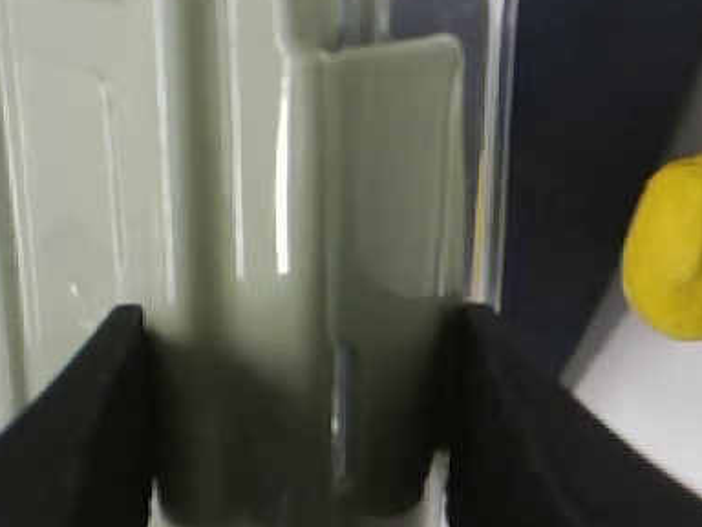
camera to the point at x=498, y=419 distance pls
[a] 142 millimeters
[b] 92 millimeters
b
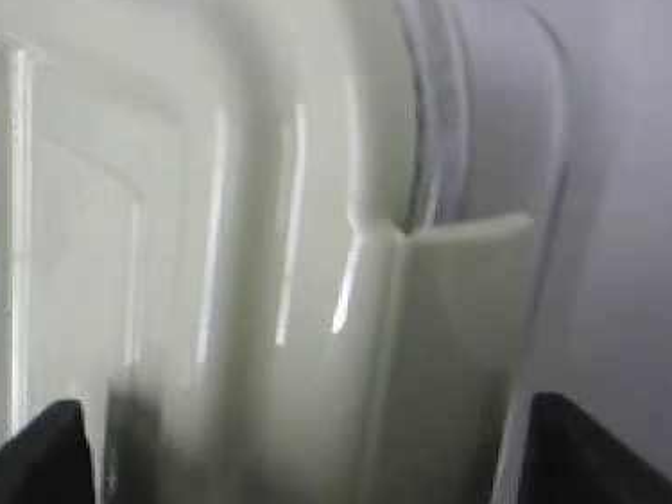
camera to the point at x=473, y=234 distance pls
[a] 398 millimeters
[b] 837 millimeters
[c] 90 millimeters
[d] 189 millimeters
c
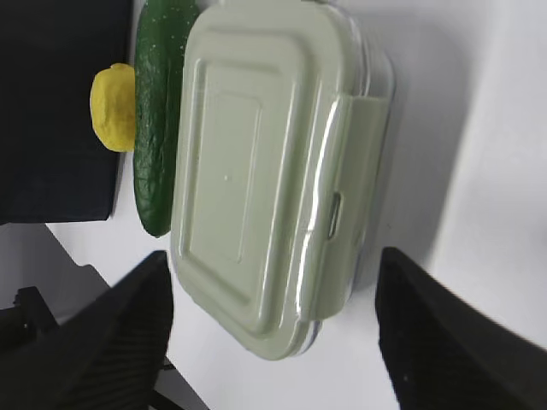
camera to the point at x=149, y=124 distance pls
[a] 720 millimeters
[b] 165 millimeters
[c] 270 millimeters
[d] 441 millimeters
c
